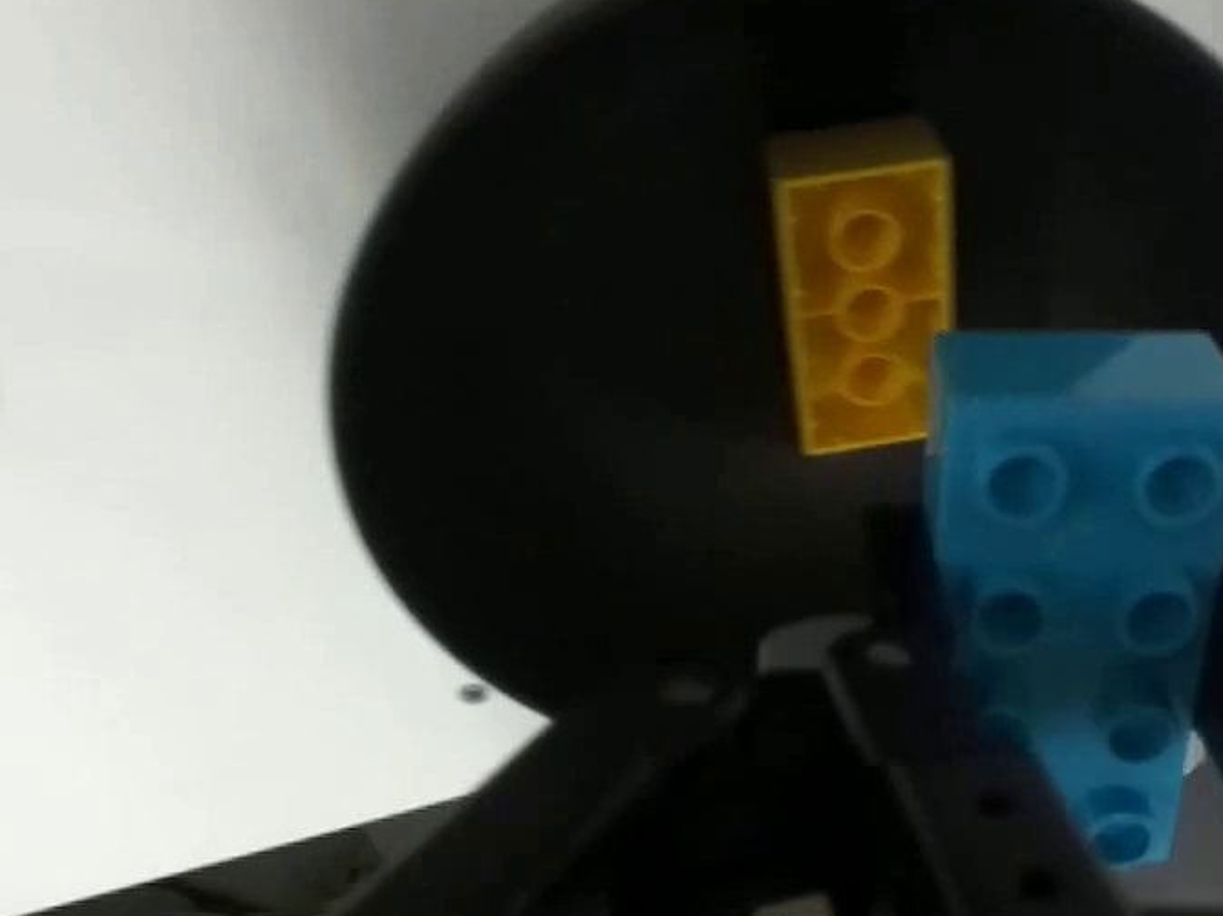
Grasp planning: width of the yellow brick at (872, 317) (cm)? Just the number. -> 3.1
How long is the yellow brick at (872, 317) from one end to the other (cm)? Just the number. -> 6.2
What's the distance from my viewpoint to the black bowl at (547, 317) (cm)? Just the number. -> 26.2
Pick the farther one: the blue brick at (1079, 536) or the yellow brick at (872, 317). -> yellow brick
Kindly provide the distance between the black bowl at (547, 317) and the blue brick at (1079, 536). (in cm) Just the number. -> 14.8
